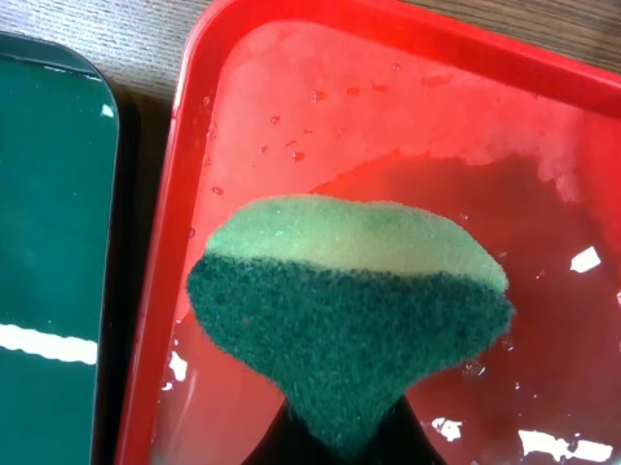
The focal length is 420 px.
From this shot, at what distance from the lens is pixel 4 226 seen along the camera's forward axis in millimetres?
207

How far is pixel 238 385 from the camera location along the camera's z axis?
22.9 cm

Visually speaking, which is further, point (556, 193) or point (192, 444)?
point (192, 444)

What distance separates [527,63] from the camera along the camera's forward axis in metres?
0.181

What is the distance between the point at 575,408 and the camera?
23.7cm

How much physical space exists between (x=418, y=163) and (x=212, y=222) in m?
0.104

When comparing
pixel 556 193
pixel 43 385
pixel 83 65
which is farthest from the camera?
pixel 43 385

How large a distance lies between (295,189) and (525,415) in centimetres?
19.0

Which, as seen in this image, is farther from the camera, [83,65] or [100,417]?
[100,417]

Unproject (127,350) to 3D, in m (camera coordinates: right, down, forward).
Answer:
(-0.090, 0.059, 0.217)

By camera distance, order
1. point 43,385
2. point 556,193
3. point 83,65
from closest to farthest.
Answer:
point 83,65 → point 556,193 → point 43,385

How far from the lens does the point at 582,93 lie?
0.617ft

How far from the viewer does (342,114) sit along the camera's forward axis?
0.197m

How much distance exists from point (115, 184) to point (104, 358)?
83mm

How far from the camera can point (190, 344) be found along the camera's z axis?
0.223m

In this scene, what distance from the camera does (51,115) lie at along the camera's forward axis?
19.6 cm

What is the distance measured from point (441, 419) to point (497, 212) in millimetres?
124

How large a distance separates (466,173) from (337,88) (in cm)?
7.6

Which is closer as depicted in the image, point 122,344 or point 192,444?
point 122,344

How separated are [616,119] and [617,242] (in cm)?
6.6

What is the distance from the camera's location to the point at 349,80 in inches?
7.61

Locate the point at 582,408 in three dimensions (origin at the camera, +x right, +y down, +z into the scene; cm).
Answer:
(16.4, 10.7, 23.7)

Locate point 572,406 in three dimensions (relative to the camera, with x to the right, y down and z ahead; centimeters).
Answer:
(15.7, 10.5, 23.6)
